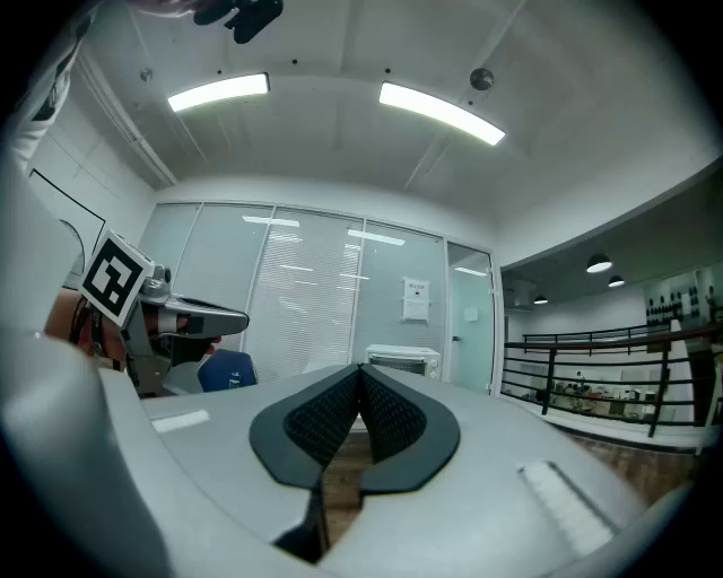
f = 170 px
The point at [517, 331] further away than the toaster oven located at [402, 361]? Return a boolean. true
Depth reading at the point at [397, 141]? 6.1 ft
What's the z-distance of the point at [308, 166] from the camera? 6.4 ft
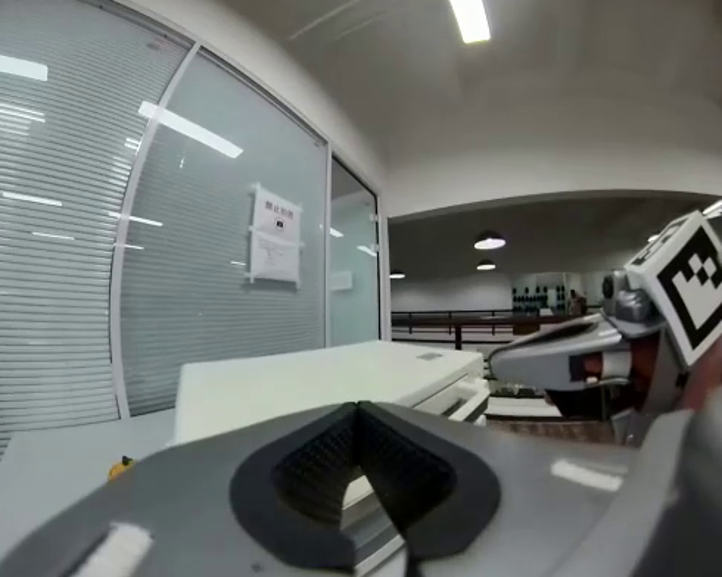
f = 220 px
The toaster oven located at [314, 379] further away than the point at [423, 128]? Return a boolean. false
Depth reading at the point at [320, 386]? 0.7 ft
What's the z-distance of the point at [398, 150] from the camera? 7.9 ft
